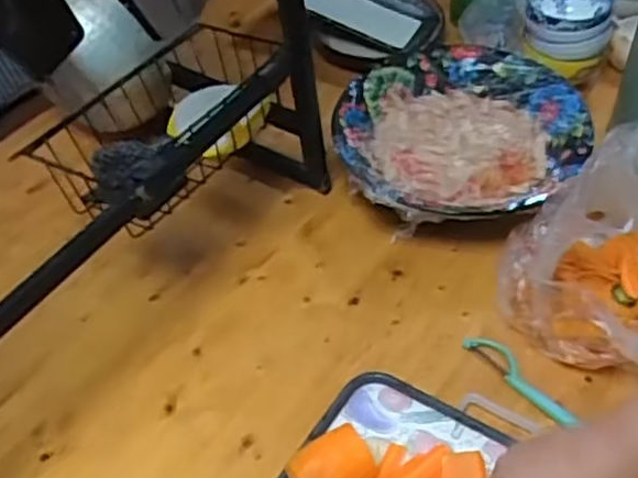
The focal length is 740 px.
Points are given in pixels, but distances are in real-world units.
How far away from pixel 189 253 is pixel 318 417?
0.890 feet

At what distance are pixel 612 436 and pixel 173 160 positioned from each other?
47.8 cm

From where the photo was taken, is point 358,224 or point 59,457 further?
point 358,224

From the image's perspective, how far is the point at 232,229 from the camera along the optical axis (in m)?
0.902

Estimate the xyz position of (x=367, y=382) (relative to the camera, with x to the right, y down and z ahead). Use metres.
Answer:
(0.049, 0.143, 0.715)

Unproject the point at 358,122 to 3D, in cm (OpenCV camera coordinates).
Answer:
(4.9, -13.7, 89.2)

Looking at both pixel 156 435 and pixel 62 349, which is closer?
pixel 156 435

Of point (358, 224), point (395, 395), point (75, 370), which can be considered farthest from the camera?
point (358, 224)

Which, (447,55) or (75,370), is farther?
(447,55)

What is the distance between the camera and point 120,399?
29.61 inches

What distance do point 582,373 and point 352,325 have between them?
245 mm

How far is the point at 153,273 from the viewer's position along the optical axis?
2.851ft

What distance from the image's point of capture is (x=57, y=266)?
23.96 inches

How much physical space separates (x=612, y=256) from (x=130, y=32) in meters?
0.586

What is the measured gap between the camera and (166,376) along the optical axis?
766 mm

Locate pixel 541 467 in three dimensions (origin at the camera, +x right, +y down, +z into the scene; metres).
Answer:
(0.152, 0.156, 0.477)

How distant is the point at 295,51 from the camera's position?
0.830 metres

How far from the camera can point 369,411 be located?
2.295ft

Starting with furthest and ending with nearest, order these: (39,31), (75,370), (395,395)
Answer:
1. (75,370)
2. (395,395)
3. (39,31)

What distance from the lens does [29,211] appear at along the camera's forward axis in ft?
3.089

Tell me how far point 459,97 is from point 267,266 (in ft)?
1.077

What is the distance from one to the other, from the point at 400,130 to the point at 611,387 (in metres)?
0.394

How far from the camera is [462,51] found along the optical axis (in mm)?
950
